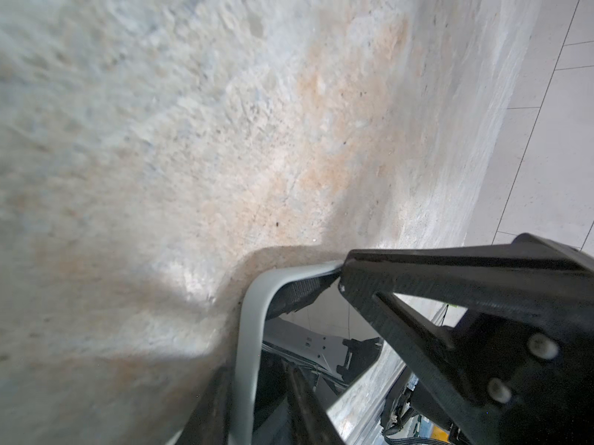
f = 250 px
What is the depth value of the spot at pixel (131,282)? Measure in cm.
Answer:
It's roughly 5.6 cm from the lens.
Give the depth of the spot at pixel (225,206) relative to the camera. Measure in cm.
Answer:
About 7.4 cm from the camera.
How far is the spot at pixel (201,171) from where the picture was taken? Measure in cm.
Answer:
Estimated at 6.5 cm.
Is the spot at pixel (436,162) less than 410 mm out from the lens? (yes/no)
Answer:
yes
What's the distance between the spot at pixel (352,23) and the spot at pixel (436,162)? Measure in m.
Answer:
Around 0.182 m, point to point.
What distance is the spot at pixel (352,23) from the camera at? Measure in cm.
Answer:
Roughly 10.4 cm.
